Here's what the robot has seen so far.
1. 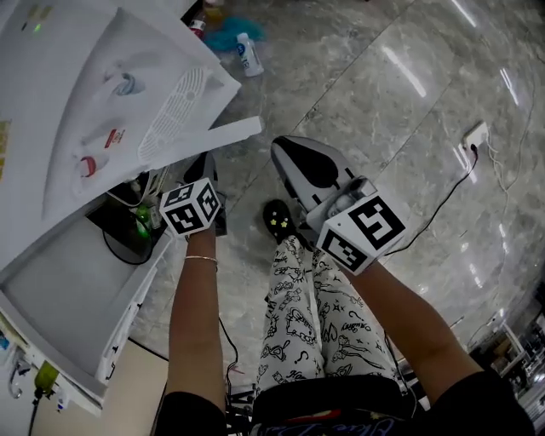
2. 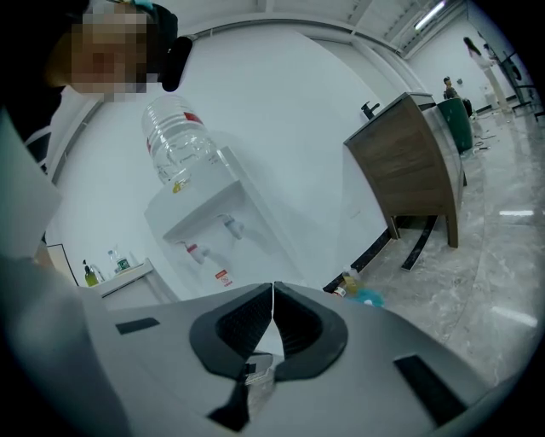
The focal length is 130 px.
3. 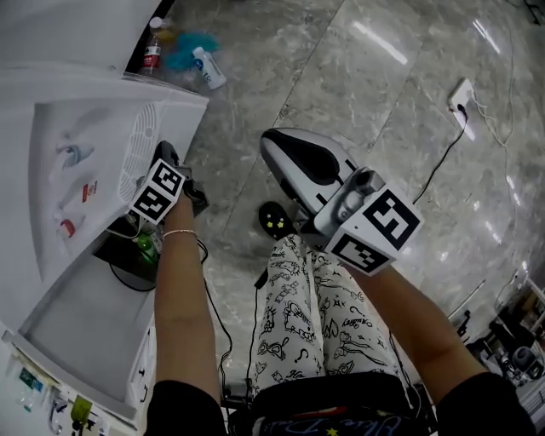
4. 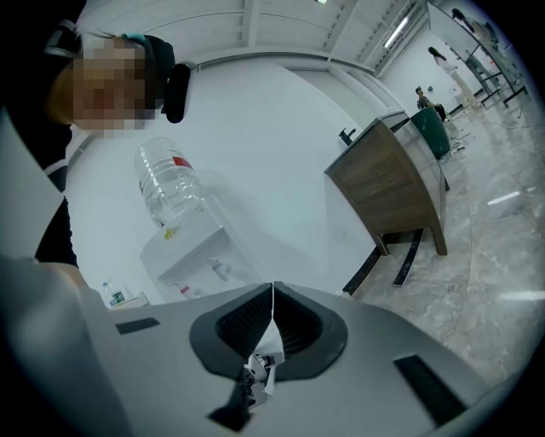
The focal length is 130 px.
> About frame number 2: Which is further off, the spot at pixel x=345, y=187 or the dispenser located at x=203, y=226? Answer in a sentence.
The spot at pixel x=345, y=187 lies farther out.
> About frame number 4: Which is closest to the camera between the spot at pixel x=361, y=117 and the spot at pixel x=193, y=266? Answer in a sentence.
The nearer one is the spot at pixel x=193, y=266.
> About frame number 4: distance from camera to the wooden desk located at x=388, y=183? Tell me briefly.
Maybe 48.5cm.
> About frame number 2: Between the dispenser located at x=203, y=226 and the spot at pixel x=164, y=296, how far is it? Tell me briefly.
Roughly 67.6cm in a straight line.
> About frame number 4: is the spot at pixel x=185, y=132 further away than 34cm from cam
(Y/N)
Y
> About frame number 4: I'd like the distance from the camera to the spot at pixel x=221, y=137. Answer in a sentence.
It's about 72.5cm away.
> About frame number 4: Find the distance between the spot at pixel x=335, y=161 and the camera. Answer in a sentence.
I'd estimate 68.6cm.
